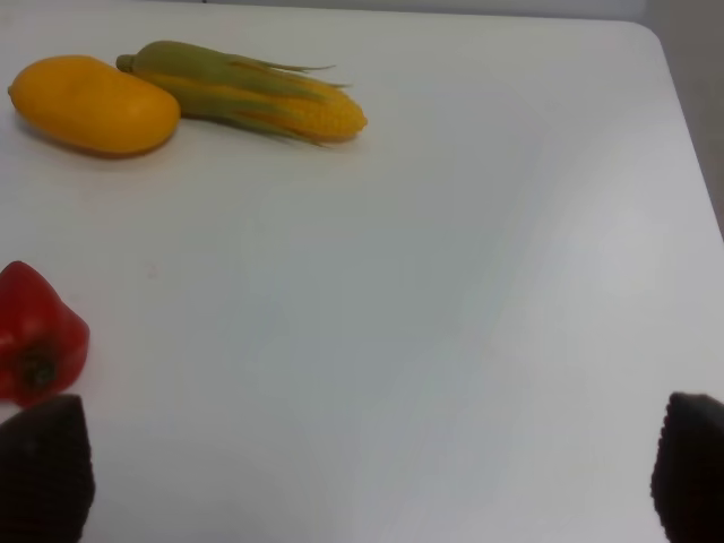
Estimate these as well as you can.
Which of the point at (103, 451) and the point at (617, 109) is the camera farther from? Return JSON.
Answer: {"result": "point at (617, 109)"}
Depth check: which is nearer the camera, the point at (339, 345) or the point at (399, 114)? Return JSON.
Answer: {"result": "point at (339, 345)"}
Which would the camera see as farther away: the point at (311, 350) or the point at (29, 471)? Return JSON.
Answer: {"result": "point at (311, 350)"}
